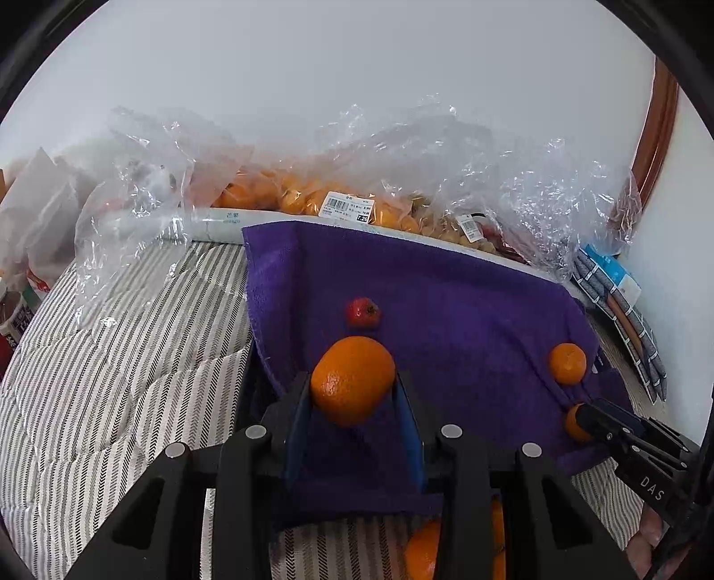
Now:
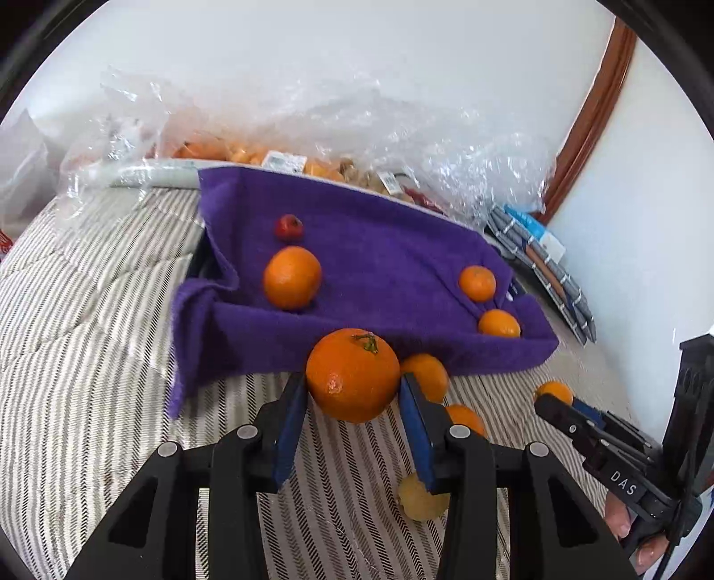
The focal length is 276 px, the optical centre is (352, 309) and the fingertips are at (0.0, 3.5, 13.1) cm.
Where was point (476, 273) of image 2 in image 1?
[568, 354]
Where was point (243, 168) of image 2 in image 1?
[298, 223]
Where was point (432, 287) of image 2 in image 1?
[520, 371]
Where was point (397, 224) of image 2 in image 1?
[482, 287]
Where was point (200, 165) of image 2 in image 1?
[245, 219]
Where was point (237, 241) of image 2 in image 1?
[297, 332]
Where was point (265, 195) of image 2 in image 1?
[329, 260]
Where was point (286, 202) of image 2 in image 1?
[355, 268]
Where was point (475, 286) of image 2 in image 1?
[566, 370]
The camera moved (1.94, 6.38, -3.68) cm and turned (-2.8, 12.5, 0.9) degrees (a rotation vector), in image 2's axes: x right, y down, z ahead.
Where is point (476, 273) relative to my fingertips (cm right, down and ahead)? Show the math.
Match in image 1: (568, 354)
Lens distortion: too large to triangulate
Depth ≈ 25.9 cm
Right of the camera ≈ 12.7 cm
Down from the camera ≈ -3.7 cm
Offset = (right, down, depth) − fingertips = (12.7, -3.7, 25.9) − (0.0, 3.5, 13.1) = (12.7, -7.2, 12.8) cm
If I closed now, would that point be between the fingertips? no
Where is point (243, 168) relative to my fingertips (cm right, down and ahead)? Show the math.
Match in image 1: (298, 223)
Lens distortion: too large to triangulate
Depth ≈ 23.6 cm
Right of the camera ≈ -11.0 cm
Down from the camera ≈ -14.2 cm
Offset = (right, down, depth) − fingertips = (-11.0, -14.2, 23.6) − (0.0, 3.5, 13.1) = (-11.0, -17.7, 10.5) cm
If I closed now, would that point be between the fingertips? no
